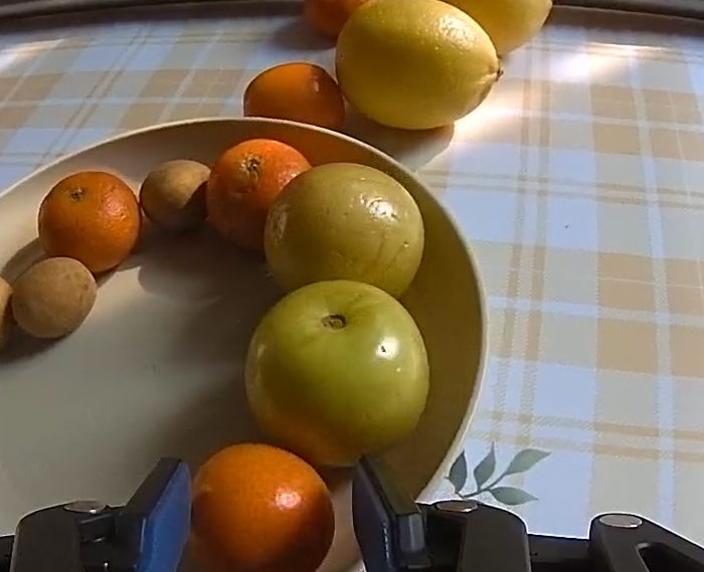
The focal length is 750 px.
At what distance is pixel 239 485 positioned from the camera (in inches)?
5.40

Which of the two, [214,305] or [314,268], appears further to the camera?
[214,305]

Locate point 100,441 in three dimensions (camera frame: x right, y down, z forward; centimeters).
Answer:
(-7.4, 4.6, 21.0)

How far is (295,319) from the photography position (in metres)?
0.18

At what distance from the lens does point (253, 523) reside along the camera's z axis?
13.3 centimetres

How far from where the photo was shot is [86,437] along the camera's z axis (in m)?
0.21

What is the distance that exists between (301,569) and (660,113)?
24.6 cm

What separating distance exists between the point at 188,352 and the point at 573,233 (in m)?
0.14

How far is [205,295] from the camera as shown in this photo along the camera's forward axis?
0.801 ft

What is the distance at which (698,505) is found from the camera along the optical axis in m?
0.18

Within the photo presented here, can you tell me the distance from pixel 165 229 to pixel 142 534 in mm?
177

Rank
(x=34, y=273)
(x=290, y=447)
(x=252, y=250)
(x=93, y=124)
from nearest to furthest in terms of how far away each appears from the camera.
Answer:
(x=290, y=447), (x=34, y=273), (x=252, y=250), (x=93, y=124)

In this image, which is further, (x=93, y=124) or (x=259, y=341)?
(x=93, y=124)

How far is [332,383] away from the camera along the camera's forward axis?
6.77 inches

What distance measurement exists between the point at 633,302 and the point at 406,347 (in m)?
0.09

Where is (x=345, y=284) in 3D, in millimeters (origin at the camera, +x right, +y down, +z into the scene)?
(-2, 0, 193)

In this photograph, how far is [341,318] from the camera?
183 millimetres

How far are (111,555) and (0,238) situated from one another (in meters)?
0.20

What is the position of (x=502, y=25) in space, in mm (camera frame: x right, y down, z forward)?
(66, -111, 304)

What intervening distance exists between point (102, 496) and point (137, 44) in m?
0.27

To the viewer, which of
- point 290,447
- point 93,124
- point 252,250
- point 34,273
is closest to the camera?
point 290,447

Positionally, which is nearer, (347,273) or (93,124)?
(347,273)

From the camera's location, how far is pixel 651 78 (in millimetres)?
311
